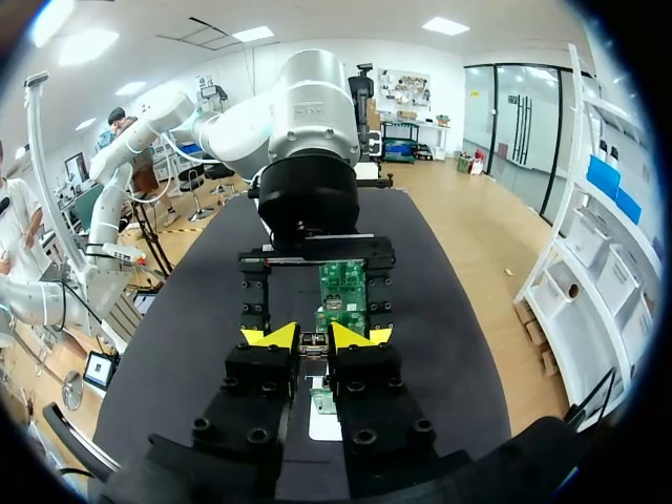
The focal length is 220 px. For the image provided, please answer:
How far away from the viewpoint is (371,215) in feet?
2.081

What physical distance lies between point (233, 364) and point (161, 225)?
10.210 feet

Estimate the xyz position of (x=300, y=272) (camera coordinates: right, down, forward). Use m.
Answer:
(-0.045, 0.058, 0.462)

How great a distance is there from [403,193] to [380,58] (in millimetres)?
3505

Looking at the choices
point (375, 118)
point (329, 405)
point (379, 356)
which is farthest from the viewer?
point (375, 118)

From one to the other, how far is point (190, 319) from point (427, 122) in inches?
170.26

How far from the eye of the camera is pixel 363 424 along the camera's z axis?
4.9cm

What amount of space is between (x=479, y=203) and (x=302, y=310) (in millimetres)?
2750

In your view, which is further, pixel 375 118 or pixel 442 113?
pixel 442 113

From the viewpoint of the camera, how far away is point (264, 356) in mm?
78

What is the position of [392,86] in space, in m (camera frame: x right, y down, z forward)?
(1.180, -2.679, 2.913)

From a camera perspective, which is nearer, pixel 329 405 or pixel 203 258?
pixel 329 405

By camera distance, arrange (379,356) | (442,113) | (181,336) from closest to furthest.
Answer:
(379,356)
(181,336)
(442,113)

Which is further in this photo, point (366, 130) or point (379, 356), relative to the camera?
point (366, 130)

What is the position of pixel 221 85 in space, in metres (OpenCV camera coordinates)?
(-1.796, -2.831, 2.875)

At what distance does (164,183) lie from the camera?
3742mm

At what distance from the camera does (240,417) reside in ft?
0.162

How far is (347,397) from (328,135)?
0.616 ft

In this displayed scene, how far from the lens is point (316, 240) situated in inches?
7.19

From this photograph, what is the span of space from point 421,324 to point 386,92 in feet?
12.822

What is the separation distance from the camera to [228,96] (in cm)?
299.8

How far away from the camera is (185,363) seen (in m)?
0.284

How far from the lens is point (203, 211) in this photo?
96.92 inches
